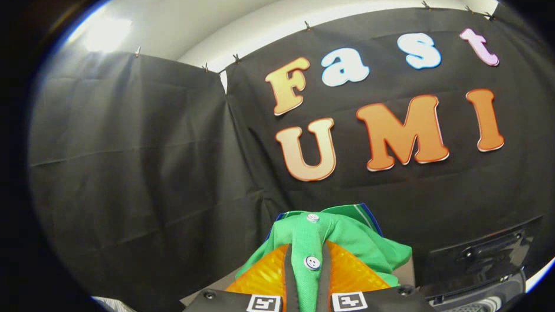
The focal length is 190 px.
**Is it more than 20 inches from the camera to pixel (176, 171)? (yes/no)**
yes

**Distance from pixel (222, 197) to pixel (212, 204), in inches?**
roughly 3.0 inches

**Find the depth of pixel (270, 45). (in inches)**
roughly 51.0 inches

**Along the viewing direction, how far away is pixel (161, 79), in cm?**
roughly 96.5 centimetres

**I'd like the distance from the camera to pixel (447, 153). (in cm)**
roughly 59.5 centimetres

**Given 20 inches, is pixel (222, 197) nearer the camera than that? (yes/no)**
no

